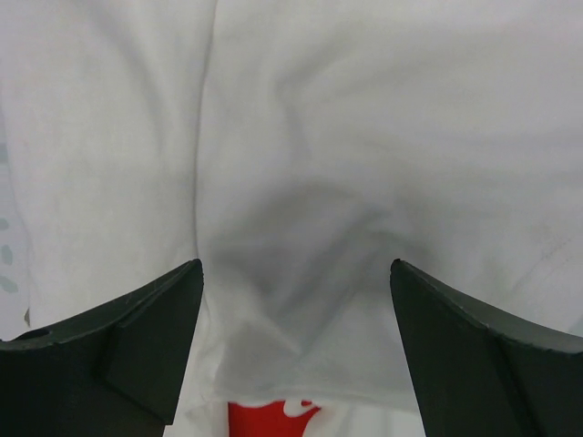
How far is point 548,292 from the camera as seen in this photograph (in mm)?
153

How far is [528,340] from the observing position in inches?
2.58

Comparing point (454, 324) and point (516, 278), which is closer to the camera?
point (454, 324)

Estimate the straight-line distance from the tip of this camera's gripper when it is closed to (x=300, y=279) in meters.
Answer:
0.020

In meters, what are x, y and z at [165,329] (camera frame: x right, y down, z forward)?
(-0.040, 0.031, 0.106)

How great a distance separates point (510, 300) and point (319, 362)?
0.093 m

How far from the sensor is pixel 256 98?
14.7 centimetres

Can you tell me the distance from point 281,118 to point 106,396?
114mm

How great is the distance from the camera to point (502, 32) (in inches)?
5.06

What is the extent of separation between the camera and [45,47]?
15.4 cm

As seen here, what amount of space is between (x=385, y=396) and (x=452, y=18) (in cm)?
17.0

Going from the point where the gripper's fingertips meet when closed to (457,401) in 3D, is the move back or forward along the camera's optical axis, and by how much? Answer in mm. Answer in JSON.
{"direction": "back", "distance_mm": 63}

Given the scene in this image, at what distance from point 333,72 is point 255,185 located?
0.185ft

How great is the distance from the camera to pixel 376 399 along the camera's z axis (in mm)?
180

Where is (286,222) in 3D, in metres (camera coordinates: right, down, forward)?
(-0.006, -0.001, 0.161)

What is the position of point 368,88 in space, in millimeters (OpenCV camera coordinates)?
(27, -53, 140)

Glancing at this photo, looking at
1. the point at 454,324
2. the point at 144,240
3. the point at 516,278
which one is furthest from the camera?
the point at 144,240

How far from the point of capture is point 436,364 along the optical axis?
99 mm

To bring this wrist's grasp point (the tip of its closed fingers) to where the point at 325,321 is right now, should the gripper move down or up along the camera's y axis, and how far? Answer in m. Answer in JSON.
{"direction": "down", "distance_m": 0.029}

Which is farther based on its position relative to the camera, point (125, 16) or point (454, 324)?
point (125, 16)

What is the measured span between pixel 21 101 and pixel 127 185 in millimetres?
61

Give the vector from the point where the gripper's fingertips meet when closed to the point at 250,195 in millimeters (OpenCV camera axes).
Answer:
(-20, -31, 10)

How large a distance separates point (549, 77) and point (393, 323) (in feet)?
0.385

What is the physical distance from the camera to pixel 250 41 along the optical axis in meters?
0.141

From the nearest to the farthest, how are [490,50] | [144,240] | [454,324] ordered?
[454,324] < [490,50] < [144,240]

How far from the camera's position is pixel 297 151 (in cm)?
15.1
